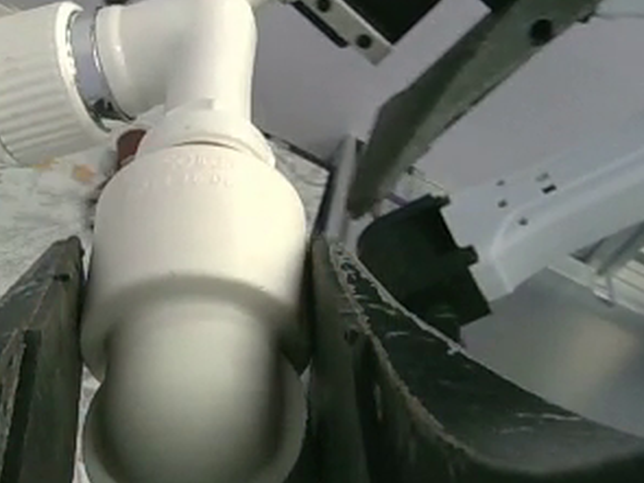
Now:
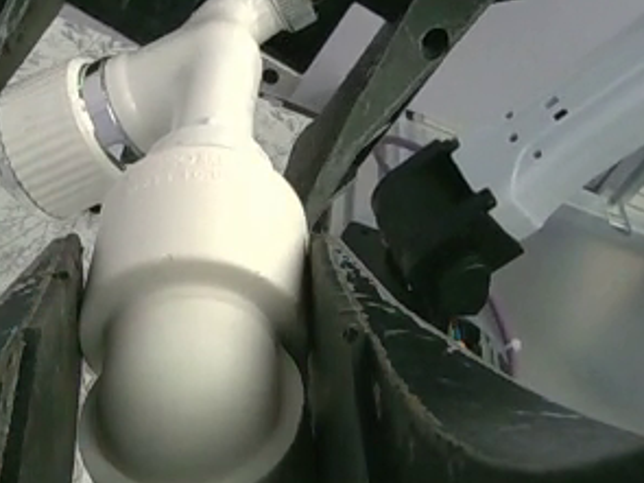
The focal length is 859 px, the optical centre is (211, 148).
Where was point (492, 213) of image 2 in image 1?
[472, 269]
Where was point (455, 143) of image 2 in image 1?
[446, 199]
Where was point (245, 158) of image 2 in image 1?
moved
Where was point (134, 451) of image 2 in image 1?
moved
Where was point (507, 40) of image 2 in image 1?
[510, 114]
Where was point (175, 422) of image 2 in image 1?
moved
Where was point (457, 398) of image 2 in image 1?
on the gripper
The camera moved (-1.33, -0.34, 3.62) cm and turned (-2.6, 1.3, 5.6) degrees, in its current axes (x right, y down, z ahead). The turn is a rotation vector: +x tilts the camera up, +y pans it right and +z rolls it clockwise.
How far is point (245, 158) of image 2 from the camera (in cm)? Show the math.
Match in image 1: it moved, so can't triangulate
Depth ≈ 14.3 cm
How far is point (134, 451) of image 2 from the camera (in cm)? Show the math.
Match in image 1: it moved, so can't triangulate
Depth ≈ 11.6 cm
